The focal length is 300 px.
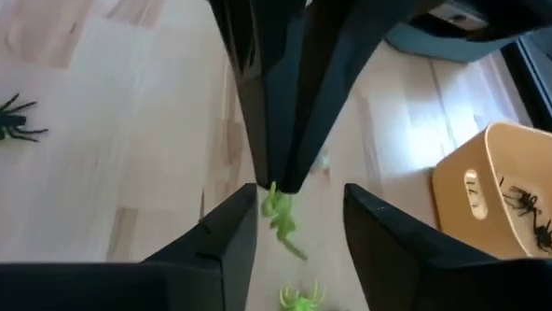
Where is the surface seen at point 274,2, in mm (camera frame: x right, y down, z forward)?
(0, -41, 79)

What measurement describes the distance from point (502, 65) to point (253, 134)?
0.41 meters

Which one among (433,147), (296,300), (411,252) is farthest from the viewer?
(433,147)

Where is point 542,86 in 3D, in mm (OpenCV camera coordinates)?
(310, -80, 345)

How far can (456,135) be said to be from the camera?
0.931ft

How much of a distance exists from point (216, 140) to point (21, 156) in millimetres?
101

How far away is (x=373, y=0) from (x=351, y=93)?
17.7cm

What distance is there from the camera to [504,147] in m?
0.24

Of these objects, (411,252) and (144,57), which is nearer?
(411,252)

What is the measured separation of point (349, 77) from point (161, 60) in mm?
156

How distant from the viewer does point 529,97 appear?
13.70 inches

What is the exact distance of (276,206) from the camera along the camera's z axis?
0.329 ft

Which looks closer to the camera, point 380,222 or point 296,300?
point 380,222

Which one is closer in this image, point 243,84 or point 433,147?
point 243,84

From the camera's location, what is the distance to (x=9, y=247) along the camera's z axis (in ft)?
0.45

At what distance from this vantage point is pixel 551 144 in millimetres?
236

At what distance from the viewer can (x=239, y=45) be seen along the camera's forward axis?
3.95 inches

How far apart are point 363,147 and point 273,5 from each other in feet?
0.57

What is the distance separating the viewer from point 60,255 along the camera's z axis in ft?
0.47

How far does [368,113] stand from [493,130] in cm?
9.0

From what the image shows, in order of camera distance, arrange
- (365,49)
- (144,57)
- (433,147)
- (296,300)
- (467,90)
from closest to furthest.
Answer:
(365,49)
(296,300)
(144,57)
(433,147)
(467,90)

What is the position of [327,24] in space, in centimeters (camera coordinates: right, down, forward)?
(1.6, -4.1, 9.3)

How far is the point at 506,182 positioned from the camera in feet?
0.89
